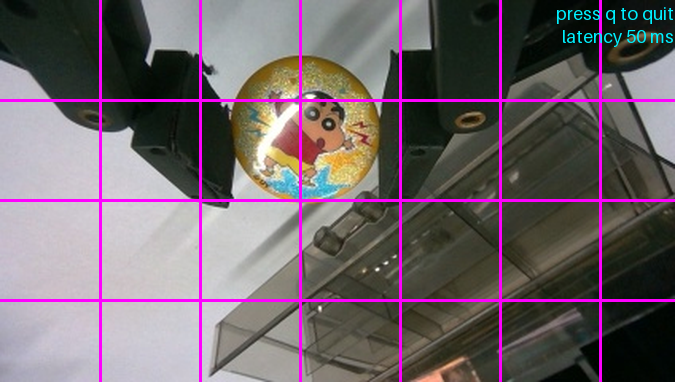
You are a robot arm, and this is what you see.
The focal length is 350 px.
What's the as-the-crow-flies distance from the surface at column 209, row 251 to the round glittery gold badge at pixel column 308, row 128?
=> Roughly 198 mm in a straight line.
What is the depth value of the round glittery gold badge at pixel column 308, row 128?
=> It's about 89 mm away.
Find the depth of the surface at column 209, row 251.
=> Roughly 257 mm.
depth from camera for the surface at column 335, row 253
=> Maybe 155 mm.
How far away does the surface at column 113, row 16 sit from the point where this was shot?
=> 61 mm from the camera.
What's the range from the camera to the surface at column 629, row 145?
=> 160 mm or so.
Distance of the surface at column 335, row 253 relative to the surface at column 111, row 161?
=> Around 143 mm, point to point.
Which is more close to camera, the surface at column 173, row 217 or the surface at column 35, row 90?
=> The surface at column 35, row 90, by the look of it.
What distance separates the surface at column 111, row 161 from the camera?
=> Somewhere near 197 mm.
